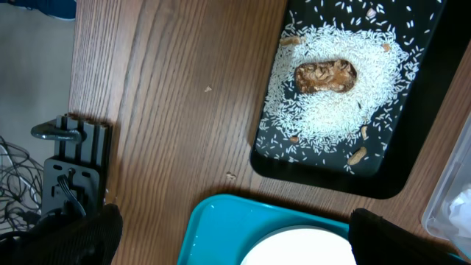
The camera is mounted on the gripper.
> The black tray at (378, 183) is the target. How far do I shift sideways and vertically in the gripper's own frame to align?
18.4 cm right, 12.0 cm down
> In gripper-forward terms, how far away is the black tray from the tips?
17.6 cm
